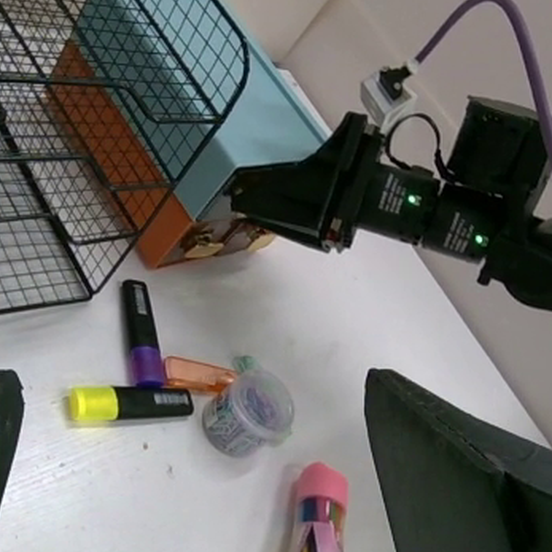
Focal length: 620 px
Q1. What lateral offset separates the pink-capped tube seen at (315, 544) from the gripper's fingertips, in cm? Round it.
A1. 8 right

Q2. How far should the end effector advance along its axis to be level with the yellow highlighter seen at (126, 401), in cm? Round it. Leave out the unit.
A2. 17

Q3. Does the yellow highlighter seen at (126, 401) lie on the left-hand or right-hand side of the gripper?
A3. left

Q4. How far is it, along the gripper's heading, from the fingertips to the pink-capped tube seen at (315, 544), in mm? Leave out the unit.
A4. 80

